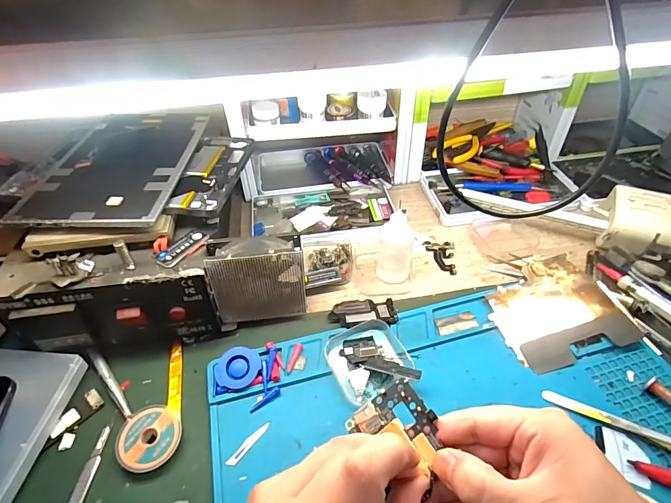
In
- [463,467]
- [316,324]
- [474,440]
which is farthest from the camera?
[316,324]

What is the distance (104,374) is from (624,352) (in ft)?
1.473

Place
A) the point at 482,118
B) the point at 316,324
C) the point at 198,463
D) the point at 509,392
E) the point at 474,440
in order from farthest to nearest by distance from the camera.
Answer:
1. the point at 482,118
2. the point at 316,324
3. the point at 509,392
4. the point at 198,463
5. the point at 474,440

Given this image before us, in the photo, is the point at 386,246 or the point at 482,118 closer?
the point at 386,246

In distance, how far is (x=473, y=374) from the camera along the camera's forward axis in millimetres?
334

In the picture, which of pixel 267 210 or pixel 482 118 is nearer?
pixel 267 210

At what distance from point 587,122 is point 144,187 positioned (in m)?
0.672

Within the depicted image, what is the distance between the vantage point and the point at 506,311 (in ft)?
1.217

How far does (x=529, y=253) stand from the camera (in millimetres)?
441

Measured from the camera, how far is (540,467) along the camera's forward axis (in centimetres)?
20.3

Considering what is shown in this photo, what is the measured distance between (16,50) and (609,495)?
0.415m

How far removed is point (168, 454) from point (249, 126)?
342mm

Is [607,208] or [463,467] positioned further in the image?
[607,208]

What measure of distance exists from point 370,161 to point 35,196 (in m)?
0.390

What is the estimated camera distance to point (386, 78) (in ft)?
1.506

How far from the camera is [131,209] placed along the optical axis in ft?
1.058

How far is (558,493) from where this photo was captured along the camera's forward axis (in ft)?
0.630

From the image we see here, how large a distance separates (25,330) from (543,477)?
38.1 centimetres

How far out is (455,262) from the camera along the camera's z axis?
1.425 feet

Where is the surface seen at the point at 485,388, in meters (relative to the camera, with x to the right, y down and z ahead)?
(0.125, 0.114, 0.324)

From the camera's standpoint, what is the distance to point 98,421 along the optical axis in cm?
31.2

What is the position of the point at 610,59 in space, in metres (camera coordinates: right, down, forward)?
(0.277, -0.194, 0.393)

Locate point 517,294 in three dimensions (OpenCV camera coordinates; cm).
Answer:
(17.7, 4.2, 37.9)
